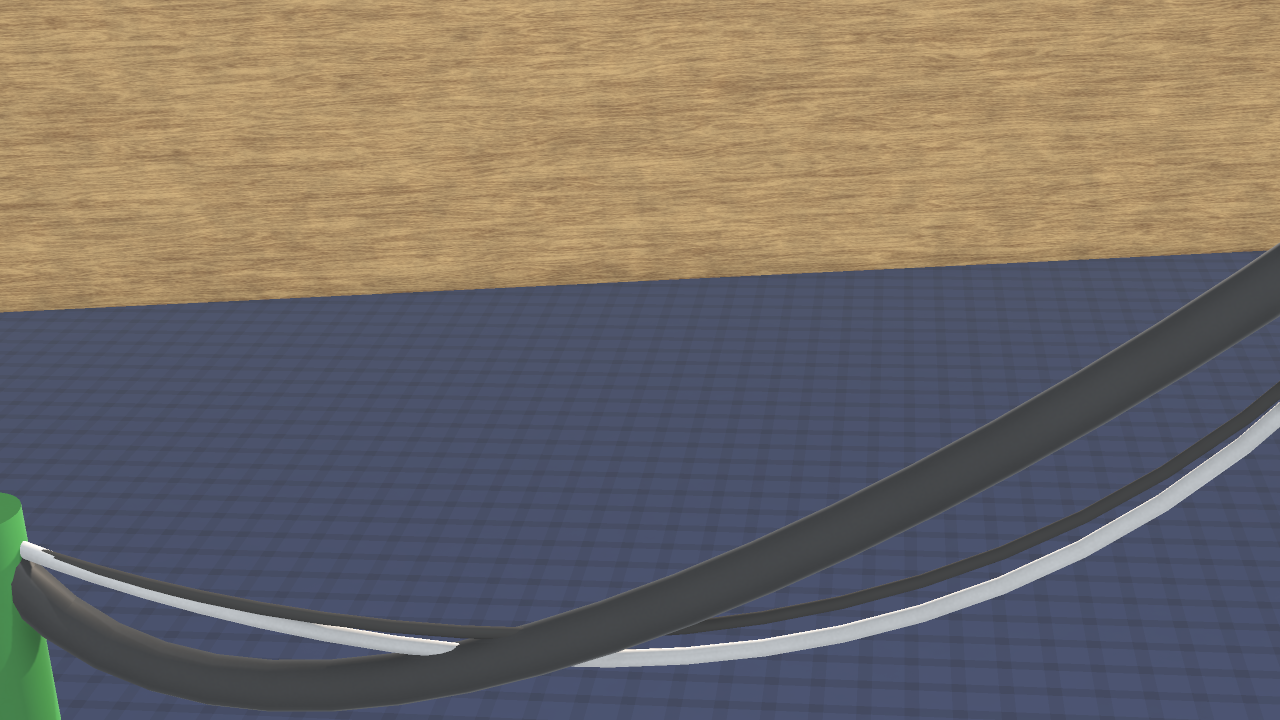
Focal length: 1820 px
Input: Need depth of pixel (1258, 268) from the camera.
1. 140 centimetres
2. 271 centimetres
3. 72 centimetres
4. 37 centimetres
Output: 4. 37 centimetres
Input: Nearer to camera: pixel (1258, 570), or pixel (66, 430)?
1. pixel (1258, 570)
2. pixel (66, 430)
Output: 1. pixel (1258, 570)
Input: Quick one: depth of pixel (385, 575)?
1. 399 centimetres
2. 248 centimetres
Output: 2. 248 centimetres
